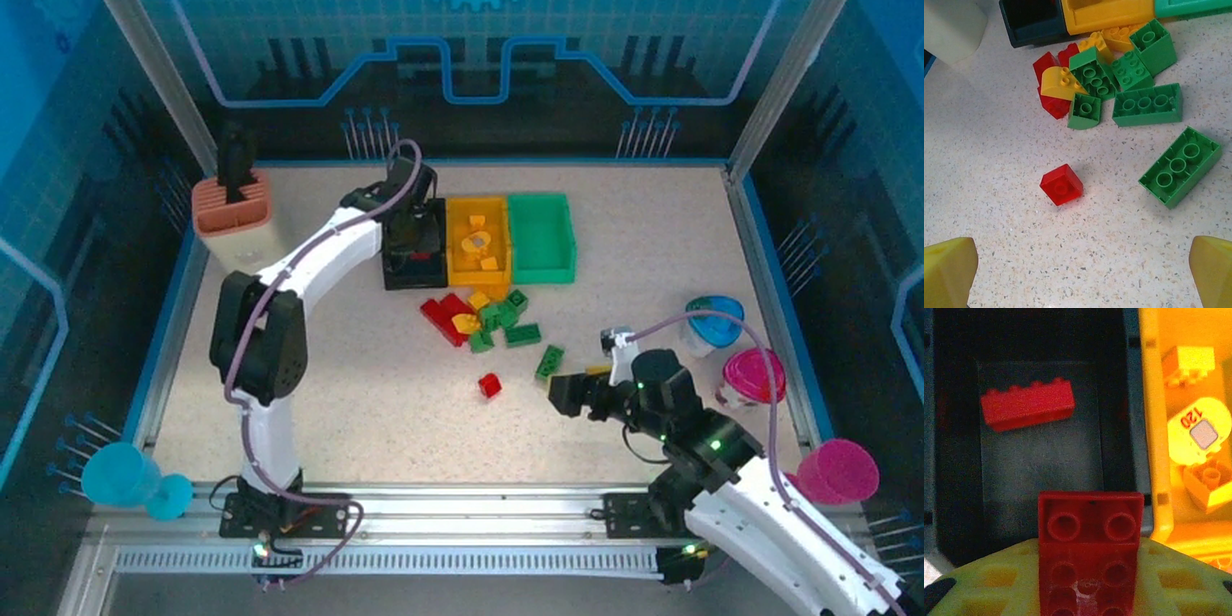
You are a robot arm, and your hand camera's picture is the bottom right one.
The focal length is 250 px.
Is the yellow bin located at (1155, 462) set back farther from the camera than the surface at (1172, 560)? Yes.
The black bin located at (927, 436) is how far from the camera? The black bin located at (927, 436) sits 12.5 cm from the camera.
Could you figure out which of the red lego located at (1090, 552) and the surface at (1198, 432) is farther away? For the red lego located at (1090, 552) versus the surface at (1198, 432), the deeper object is the surface at (1198, 432).
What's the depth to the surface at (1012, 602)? The range from the camera to the surface at (1012, 602) is 5.4 cm.
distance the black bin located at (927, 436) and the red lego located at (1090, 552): distance from the black bin located at (927, 436) to the red lego located at (1090, 552) is roughly 10.2 cm
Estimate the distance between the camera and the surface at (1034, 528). The depth of the surface at (1034, 528) is 20.1 cm.
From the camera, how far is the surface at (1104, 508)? Looking through the camera, the surface at (1104, 508) is about 7.6 cm away.
